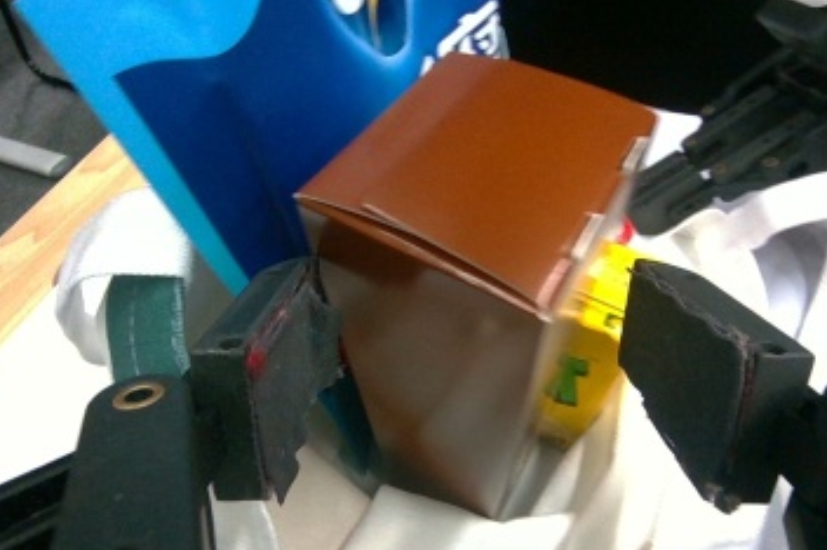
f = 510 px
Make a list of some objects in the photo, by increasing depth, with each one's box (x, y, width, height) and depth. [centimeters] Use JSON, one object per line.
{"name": "brown cardboard box", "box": [296, 54, 359, 463], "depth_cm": 9.5}
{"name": "yellow box", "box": [540, 242, 99, 205], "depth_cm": 18.0}

